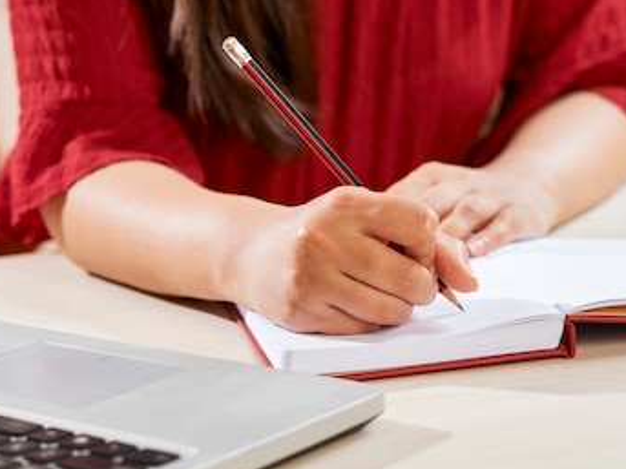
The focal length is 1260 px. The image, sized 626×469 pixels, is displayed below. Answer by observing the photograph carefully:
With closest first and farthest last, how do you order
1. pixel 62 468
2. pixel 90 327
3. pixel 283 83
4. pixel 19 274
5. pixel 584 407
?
1. pixel 62 468
2. pixel 584 407
3. pixel 90 327
4. pixel 19 274
5. pixel 283 83

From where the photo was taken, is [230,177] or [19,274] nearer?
[19,274]

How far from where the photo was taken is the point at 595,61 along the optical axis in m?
1.26

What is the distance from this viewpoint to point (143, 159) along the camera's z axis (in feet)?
3.33

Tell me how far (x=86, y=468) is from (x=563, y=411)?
9.8 inches

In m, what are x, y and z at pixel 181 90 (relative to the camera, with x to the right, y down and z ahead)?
(-0.12, -0.14, 1.20)

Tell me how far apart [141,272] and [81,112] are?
0.67ft

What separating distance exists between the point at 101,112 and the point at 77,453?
1.85 feet

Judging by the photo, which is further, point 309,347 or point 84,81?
point 84,81

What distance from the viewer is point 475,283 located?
77cm

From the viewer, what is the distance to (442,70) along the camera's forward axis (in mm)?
1292

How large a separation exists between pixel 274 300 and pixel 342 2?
0.57 metres

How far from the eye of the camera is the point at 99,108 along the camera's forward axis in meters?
1.07

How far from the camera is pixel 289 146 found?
1.21 metres

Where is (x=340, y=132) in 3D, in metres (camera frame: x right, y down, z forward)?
(0.03, -0.11, 1.31)

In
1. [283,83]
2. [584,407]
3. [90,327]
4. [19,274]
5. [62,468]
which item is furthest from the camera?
[283,83]

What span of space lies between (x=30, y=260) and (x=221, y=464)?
57cm

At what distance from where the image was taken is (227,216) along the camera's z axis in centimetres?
86

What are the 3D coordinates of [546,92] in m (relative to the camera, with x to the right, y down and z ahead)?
(0.24, -0.14, 1.26)

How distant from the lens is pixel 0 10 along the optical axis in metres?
1.67

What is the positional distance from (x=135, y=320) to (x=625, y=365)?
34 centimetres

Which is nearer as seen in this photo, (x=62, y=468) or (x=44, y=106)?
(x=62, y=468)

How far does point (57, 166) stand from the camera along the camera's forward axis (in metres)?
1.04
